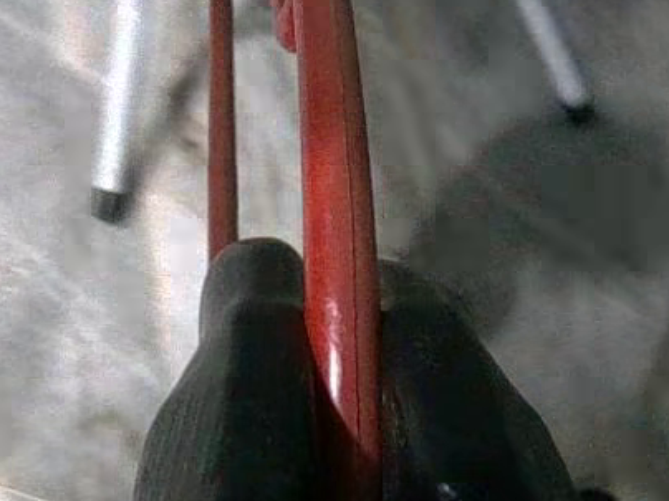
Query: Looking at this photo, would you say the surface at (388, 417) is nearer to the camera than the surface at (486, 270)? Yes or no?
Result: Yes
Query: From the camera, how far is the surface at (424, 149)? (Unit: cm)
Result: 69.3 cm
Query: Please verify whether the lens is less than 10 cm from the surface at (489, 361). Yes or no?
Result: Yes
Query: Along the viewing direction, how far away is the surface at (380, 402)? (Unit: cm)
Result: 6.5 cm
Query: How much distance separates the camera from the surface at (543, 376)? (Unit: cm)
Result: 67.9 cm
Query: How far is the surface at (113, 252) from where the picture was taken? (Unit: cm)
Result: 63.9 cm
